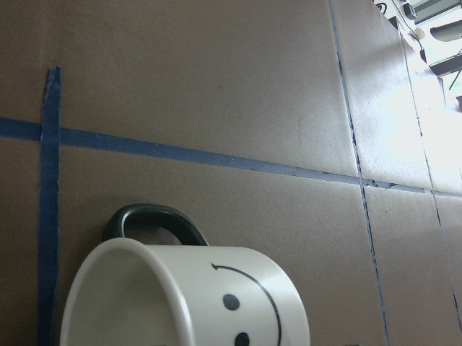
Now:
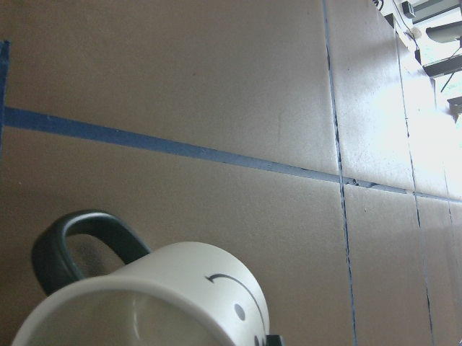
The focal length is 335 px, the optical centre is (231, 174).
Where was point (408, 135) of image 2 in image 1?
[421, 135]
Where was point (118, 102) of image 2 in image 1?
[155, 118]
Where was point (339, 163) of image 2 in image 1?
[358, 165]
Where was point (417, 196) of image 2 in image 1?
[435, 195]
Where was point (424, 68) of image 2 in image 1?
[431, 67]
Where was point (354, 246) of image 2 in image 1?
[378, 247]
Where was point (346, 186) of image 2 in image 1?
[366, 187]
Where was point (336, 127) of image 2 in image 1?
[352, 130]
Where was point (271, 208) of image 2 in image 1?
[298, 212]
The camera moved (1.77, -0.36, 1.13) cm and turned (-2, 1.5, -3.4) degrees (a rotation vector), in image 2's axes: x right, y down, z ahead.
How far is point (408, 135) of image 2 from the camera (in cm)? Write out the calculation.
In image 1: (421, 135)
Lens distortion: small
With the camera's turn undone = (421, 135) rotated by (2, -1.5, 3.4) degrees = (413, 135)
Disparity in x = 413 - 408 = 5 px, too small to triangulate
Depth: about 76.3 cm
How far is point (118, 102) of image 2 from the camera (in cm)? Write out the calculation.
In image 1: (155, 118)
Lens distortion: small
With the camera's turn undone = (155, 118) rotated by (2, -1.5, 3.4) degrees = (149, 101)
Disparity in x = 149 - 118 = 31 px
Pixels from centre = 149 - 231 = -82 px
Depth = (focal length * move right - pixels from centre * move ahead) / disparity = (335 * 1.77 - (-82) * 1.13) / 31 = (592.95 - (-92.66)) / 31 = 685.61 / 31 = 22.1 cm
